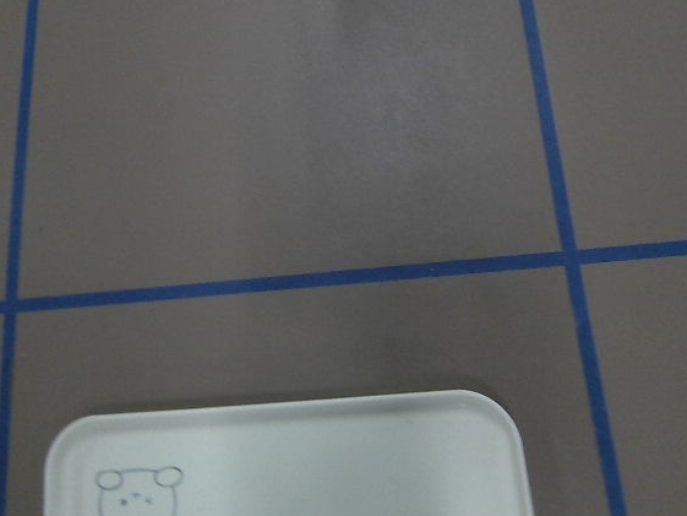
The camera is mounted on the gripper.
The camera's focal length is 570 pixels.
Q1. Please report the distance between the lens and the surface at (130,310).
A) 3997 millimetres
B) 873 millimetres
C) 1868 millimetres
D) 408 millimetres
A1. D) 408 millimetres

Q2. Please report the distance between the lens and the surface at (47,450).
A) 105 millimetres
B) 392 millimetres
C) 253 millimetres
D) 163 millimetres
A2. B) 392 millimetres

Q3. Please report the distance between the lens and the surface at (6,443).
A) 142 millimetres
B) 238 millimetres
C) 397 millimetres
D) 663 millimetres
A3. C) 397 millimetres

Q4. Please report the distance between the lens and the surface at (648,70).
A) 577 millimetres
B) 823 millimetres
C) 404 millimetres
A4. C) 404 millimetres

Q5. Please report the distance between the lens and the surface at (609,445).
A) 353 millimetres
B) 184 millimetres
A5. A) 353 millimetres

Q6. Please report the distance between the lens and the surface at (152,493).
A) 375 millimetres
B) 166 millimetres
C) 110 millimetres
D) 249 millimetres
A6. A) 375 millimetres

